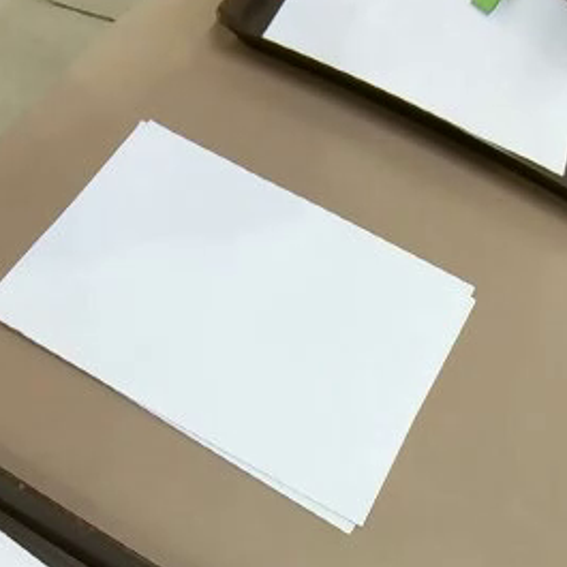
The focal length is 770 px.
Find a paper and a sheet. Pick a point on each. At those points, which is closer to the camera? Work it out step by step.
Paper: at (377, 9), depth ≈ 69.1 cm
Sheet: at (268, 326), depth ≈ 53.5 cm
Compare the depths: 53.5 < 69.1
Closer: sheet
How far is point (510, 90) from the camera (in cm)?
66.2
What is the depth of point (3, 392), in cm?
49.5
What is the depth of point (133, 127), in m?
0.600
